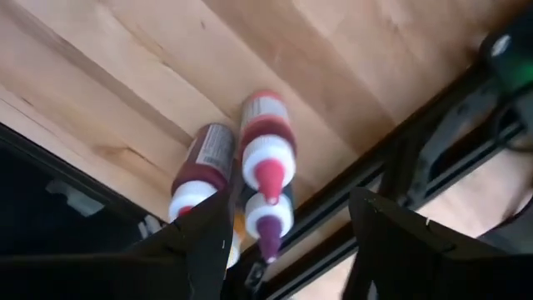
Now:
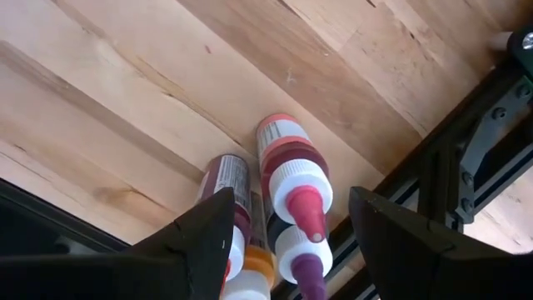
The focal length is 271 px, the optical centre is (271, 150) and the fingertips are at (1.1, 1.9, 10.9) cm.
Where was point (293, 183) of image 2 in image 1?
[263, 155]
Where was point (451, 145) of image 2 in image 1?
[418, 135]
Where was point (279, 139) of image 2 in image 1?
[258, 116]
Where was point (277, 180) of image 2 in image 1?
[250, 151]
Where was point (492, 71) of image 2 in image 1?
[467, 69]
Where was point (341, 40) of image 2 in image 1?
[329, 26]
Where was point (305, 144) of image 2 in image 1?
[279, 122]
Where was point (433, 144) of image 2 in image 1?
[403, 132]
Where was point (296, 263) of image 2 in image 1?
[260, 222]
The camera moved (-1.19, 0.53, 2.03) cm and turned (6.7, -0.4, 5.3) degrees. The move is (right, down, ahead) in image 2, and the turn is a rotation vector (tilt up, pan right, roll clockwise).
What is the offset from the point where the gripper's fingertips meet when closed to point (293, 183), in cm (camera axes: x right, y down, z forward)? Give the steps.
Match in image 1: (263, 155)
Lens distortion: small
Without the rotation = (263, 155) rotated by (-6.7, 0.4, -5.3) degrees = (267, 188)
Parallax in x = 267 − 293 = -26 px
Pixels from centre = 267 − 271 = -4 px
Depth = (focal length × move right − pixels from centre × move ahead) ÷ parallax = (271 × (-1.19) − (-4) × 2.03) ÷ (-26) = (-322.49 − (-8.12)) ÷ (-26) = -314.37 ÷ (-26) = 12.1 cm
Right of the camera = (x − centre x) × depth ÷ focal length = (293 − 271) × 12.1 ÷ 271 = 1.0 cm
Down from the camera = (y − centre y) × depth ÷ focal length = (183 − 150) × 12.1 ÷ 271 = 1.5 cm
Offset = (right, down, depth) − fingertips = (1.0, 1.5, 12.1) − (1.1, 1.9, 10.9) = (-0.1, -0.4, 1.2) cm
Would the fingertips close on that exact spot? maybe
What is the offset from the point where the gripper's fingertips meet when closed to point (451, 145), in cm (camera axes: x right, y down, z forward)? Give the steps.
Match in image 1: (418, 135)
Lens distortion: small
Without the rotation = (418, 135) rotated by (-6.7, 0.4, -5.3) degrees = (420, 153)
Parallax in x = 420 − 451 = -31 px
Pixels from centre = 420 − 271 = 149 px
Depth = (focal length × move right − pixels from centre × move ahead) ÷ parallax = (271 × (-1.19) − 149 × 2.03) ÷ (-31) = (-322.49 − 302.47) ÷ (-31) = -624.96 ÷ (-31) = 20.2 cm
Right of the camera ≈ 13.6 cm
Down from the camera ≈ -0.4 cm
Offset = (right, down, depth) − fingertips = (13.6, -0.4, 20.2) − (1.1, 1.9, 10.9) = (12.5, -2.3, 9.3) cm
Would the fingertips close on that exact spot? no
